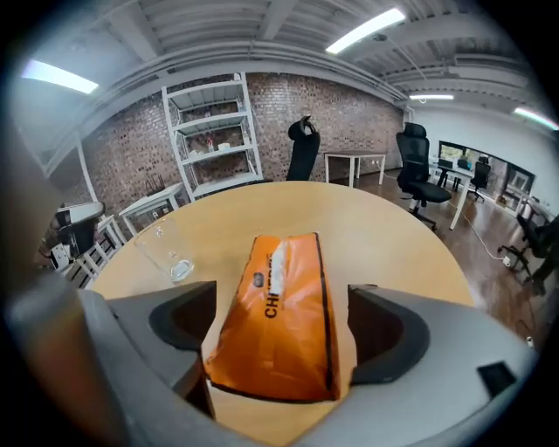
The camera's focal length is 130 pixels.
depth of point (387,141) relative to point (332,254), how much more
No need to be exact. 10 ft
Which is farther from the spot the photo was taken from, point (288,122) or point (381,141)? point (381,141)
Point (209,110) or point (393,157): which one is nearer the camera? point (209,110)
